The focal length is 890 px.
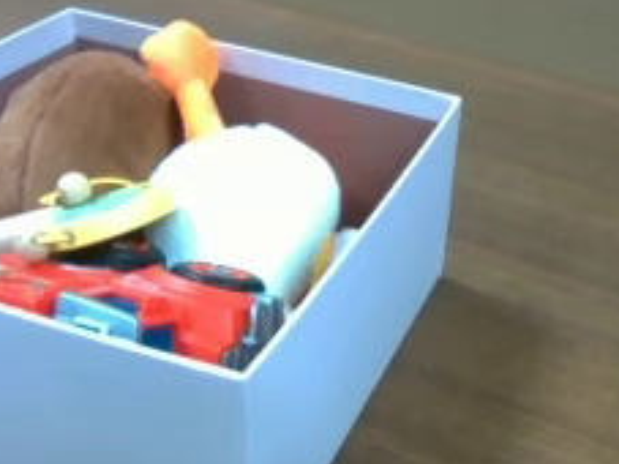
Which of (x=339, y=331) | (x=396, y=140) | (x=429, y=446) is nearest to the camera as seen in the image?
(x=339, y=331)

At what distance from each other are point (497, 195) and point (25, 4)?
387mm

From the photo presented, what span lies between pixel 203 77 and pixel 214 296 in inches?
5.23

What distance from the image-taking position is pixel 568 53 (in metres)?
0.610

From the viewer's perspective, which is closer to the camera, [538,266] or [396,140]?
[396,140]

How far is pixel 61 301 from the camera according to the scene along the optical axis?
10.82 inches

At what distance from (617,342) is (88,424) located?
230mm

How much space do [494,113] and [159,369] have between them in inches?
15.11

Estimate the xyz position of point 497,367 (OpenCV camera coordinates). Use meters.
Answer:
(0.079, 0.056, 0.362)

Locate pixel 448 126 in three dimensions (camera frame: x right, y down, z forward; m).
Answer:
(0.055, -0.041, 0.346)

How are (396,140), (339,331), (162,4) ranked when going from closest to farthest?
(339,331), (396,140), (162,4)

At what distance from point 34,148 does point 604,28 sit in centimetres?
39.8

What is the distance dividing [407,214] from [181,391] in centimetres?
12.3

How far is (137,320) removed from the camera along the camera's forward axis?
0.880 ft

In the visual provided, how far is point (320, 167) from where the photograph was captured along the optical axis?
0.355 metres

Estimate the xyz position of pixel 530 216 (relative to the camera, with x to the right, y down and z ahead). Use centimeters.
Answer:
(11.7, -0.8, 46.0)

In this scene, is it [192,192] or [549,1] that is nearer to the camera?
[192,192]

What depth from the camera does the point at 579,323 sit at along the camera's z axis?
38.7 centimetres

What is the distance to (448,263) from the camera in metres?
0.424

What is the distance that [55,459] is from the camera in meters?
0.276

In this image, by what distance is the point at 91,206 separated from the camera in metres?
0.328

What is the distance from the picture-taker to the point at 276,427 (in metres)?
0.251

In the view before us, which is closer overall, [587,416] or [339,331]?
[339,331]
